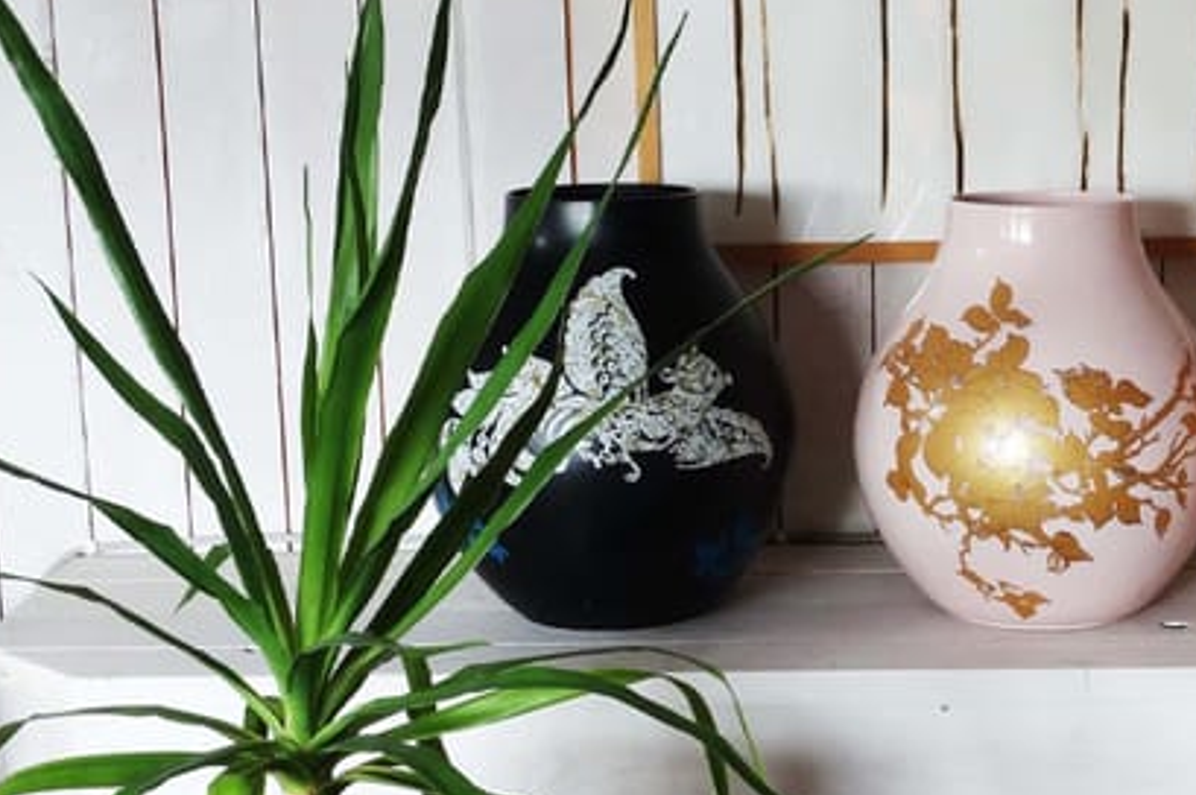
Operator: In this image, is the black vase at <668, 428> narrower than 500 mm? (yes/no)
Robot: yes
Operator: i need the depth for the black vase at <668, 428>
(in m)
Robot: 2.433 m
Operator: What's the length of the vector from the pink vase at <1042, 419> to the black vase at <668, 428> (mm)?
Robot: 238 mm
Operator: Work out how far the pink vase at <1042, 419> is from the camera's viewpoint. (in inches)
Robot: 96.3 in
